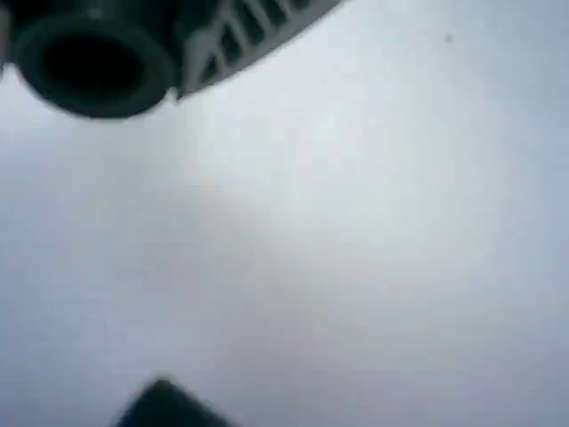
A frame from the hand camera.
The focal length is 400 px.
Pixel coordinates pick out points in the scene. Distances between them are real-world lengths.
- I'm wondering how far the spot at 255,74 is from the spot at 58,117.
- ~7.1 cm
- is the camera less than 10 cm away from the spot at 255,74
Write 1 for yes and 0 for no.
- 0
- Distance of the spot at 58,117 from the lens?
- Looks like 13.9 cm.
